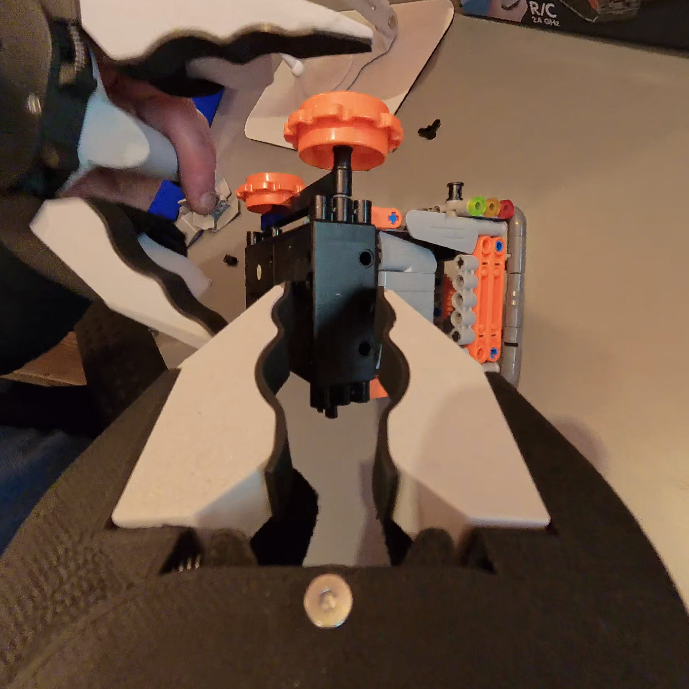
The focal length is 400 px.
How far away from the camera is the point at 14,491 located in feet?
0.96

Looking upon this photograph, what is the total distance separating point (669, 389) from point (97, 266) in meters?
0.25

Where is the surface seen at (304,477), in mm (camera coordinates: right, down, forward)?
(-28, 92, 282)

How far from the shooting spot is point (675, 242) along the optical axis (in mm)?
203

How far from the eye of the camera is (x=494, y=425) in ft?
0.27

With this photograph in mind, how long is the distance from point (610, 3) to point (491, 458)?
298 millimetres

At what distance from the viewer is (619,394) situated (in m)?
0.20

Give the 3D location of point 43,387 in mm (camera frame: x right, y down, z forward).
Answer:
(-312, 44, 405)

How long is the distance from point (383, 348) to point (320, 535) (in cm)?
19.9

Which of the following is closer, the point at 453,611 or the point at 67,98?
the point at 453,611

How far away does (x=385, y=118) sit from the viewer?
121 millimetres

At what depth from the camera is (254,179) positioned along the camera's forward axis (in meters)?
0.16

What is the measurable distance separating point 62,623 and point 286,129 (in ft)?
0.43

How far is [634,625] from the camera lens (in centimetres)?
5.4

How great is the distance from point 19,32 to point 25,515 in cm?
30.8

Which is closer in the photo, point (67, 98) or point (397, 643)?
point (397, 643)

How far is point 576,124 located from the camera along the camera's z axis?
24.8 cm

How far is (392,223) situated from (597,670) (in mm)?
132

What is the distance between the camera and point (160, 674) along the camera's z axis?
0.04 m

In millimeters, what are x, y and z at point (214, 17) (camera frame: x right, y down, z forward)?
(-43, -110, 126)
